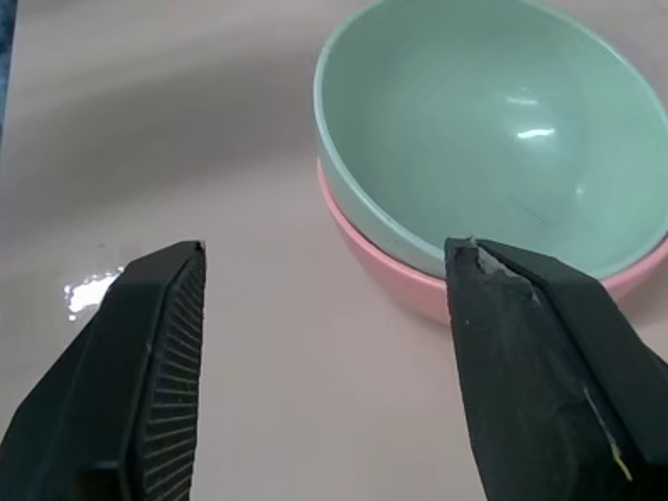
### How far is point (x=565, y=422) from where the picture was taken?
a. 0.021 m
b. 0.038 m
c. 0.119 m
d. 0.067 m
d

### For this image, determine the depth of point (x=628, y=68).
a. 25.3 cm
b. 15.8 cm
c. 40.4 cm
a

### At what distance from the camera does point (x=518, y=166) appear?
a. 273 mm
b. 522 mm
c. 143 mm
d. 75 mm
a

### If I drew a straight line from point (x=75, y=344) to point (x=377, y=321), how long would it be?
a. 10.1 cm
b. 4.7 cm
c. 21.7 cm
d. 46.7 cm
c

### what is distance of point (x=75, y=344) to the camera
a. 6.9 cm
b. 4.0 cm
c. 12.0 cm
a

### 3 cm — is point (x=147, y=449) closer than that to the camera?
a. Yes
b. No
b

